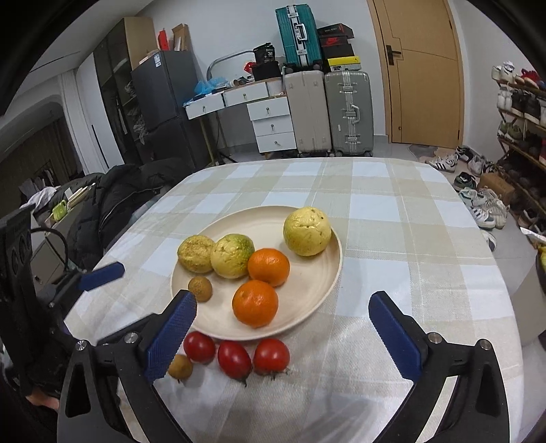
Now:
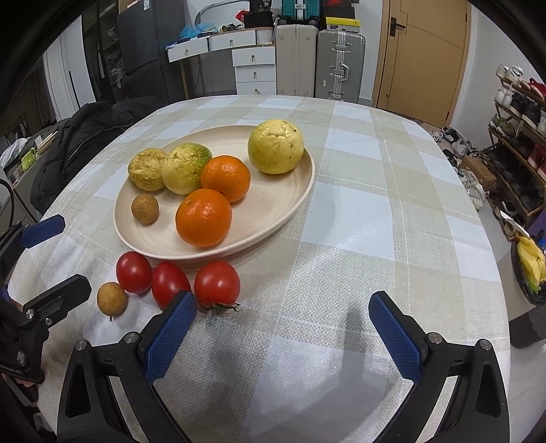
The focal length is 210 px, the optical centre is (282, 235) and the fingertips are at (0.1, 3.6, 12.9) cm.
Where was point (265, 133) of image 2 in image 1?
[297, 224]
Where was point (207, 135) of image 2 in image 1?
[245, 215]
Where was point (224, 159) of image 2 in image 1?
[266, 253]
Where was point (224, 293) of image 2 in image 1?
[277, 363]
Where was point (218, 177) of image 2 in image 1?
[263, 270]
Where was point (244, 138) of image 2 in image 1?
[278, 219]
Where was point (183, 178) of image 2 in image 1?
[232, 268]
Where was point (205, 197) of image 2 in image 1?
[256, 289]
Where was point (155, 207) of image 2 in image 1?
[208, 286]
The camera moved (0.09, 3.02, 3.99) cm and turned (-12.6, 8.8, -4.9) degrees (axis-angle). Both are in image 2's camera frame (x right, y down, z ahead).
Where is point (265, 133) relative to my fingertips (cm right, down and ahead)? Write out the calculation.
Same point in image 1: (297, 224)
Lens distortion: too large to triangulate
Depth by eye ≈ 16.5 cm
Right of the camera ≈ -1.5 cm
Down from the camera ≈ -8.8 cm
Offset = (right, down, depth) − fingertips = (-1.5, -8.8, 16.5) − (0.1, 3.6, 12.9) = (-1.6, -12.4, 3.6) cm
Between the fingers? no
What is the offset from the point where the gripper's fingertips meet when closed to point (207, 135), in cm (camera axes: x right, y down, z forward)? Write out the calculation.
Same point in image 1: (245, 215)
Lens distortion: too large to triangulate
Depth by eye ≈ 23.7 cm
Right of the camera ≈ -9.6 cm
Down from the camera ≈ -13.0 cm
Offset = (right, down, depth) − fingertips = (-9.6, -13.0, 23.7) − (0.1, 3.6, 12.9) = (-9.7, -16.6, 10.8) cm
Between the fingers? no
